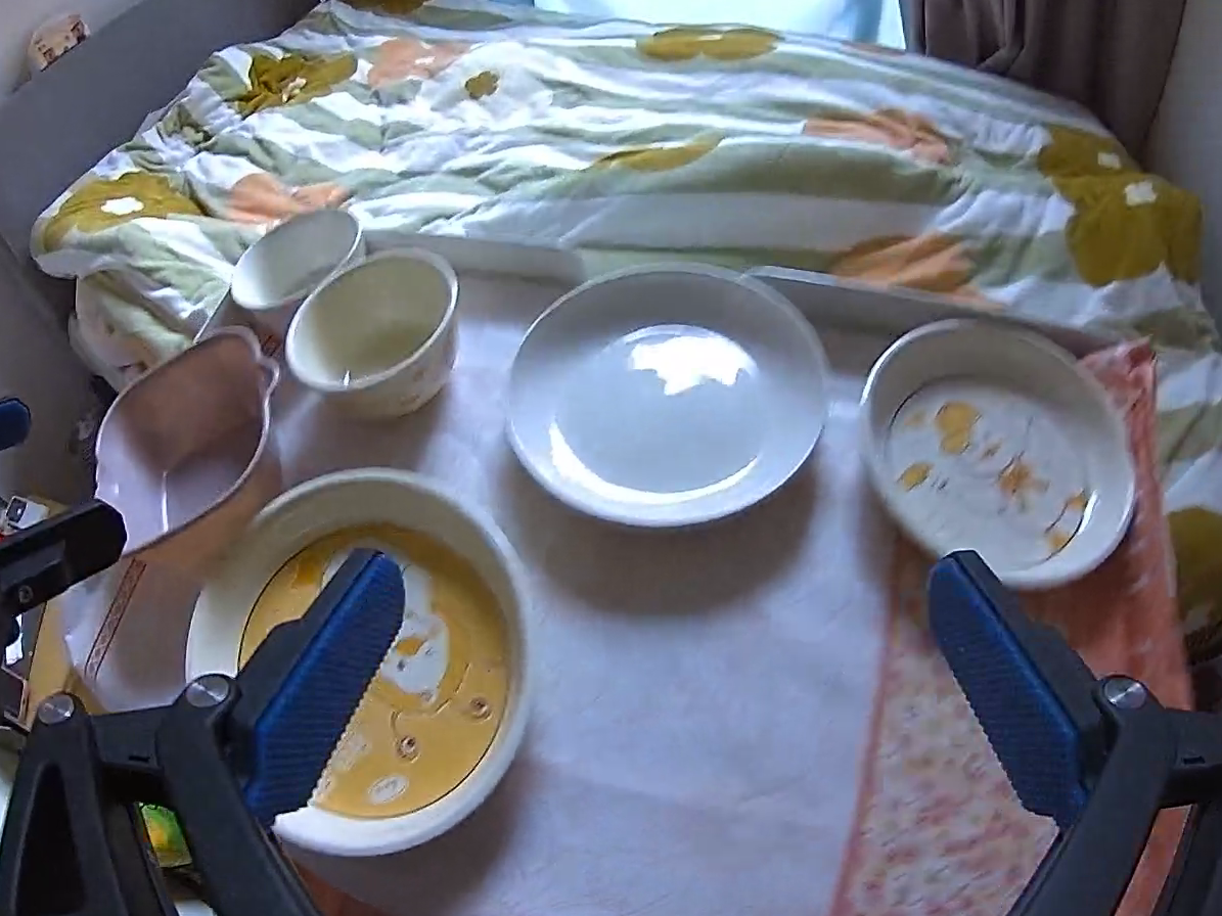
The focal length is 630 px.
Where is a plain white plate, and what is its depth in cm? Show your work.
Location: (665, 398)
Opposite edges: (507, 396), (826, 396)
Size in pixels = 826 - 507 = 319 px
True size: about 18.4 cm
Depth = focal length * true size / size in pixels = 630 * 18.4 / 319 = 36.3 cm
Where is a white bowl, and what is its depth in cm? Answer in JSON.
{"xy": [297, 257], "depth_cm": 45.0}
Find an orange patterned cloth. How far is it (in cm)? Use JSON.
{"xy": [977, 807], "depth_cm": 21.5}
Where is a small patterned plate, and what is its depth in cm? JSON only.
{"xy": [997, 454], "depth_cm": 33.7}
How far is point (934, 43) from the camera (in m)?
1.173
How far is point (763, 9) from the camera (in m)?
1.332
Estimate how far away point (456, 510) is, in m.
0.294
